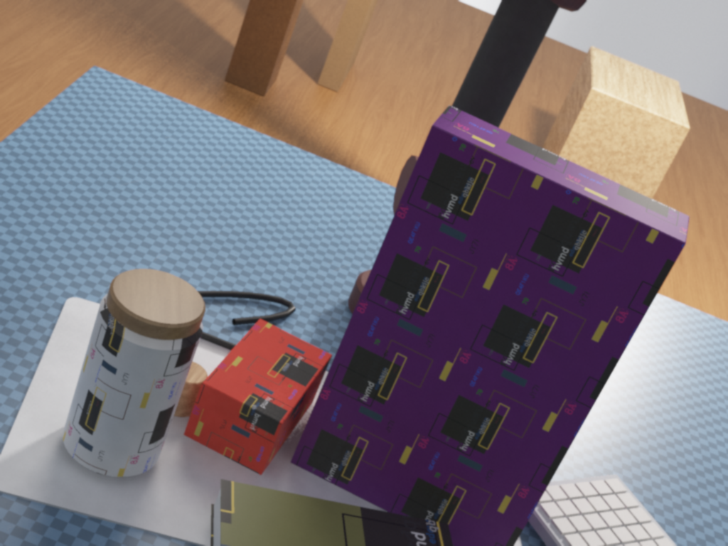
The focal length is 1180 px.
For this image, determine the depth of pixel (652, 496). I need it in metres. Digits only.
1.142
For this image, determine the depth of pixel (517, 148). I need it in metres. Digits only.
0.855
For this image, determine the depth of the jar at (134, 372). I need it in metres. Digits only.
0.847
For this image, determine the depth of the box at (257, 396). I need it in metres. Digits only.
0.957
